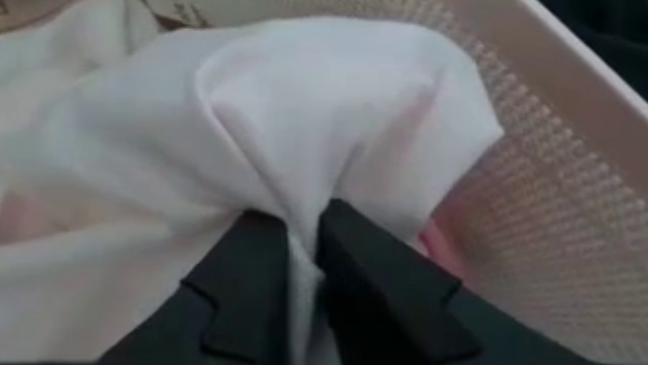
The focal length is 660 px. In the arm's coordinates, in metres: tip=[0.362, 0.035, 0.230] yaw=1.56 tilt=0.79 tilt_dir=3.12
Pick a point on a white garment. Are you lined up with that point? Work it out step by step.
White garment: pixel (343, 159)
Going straight down, the gripper lands at: (298, 224)
Error right in the image ≈ 0.007 m
Error up in the image ≈ 0.008 m
Image right, in the arm's axes = (cos(yaw), sin(yaw)) = (cos(1.56), sin(1.56)) = (0.011, 1.000)
Image up, in the arm's axes = (-sin(yaw), cos(yaw)) = (-1.000, 0.011)
Move = error right * image right + error up * image up = 0.007 * (0.011, 1.000) + 0.008 * (-1.000, 0.011) = (-0.008, 0.007) m
Target = tip + move = (0.362, 0.035) + (-0.008, 0.007) = (0.354, 0.042) m
Length of the move = sqrt((-0.008)^2 + 0.007^2) = 0.011 m
Lined up (within 0.02 m)? 0.011 < 0.02, so yes
